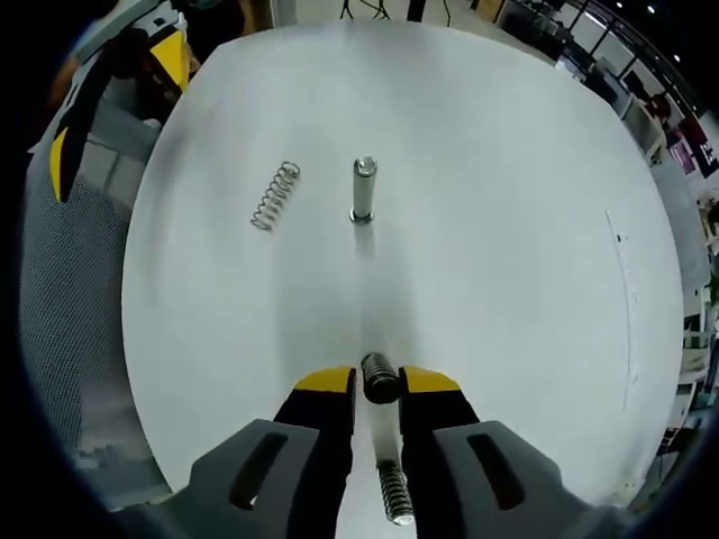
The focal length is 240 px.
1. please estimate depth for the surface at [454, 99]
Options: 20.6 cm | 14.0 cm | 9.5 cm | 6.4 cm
20.6 cm
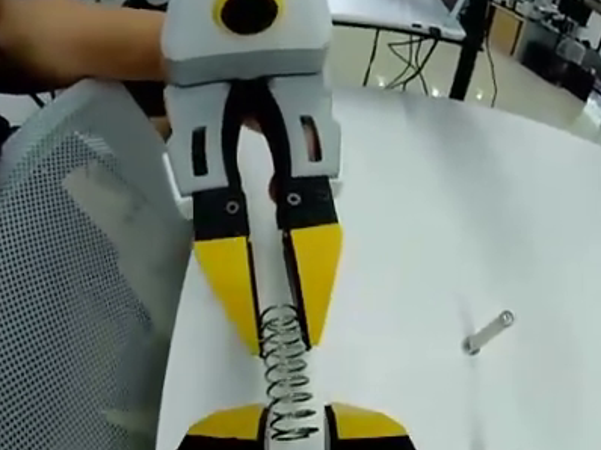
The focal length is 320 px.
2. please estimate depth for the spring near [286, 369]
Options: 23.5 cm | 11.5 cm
11.5 cm
